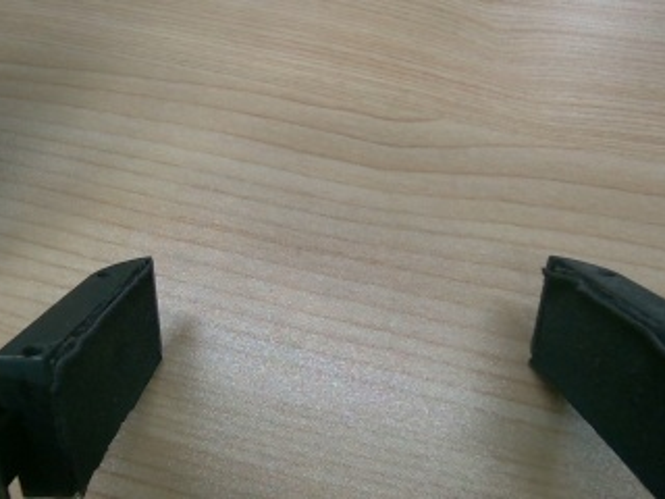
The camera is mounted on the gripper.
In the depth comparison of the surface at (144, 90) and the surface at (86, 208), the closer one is the surface at (86, 208).
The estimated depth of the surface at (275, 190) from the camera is 0.12 m.
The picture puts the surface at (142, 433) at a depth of 0.09 m.
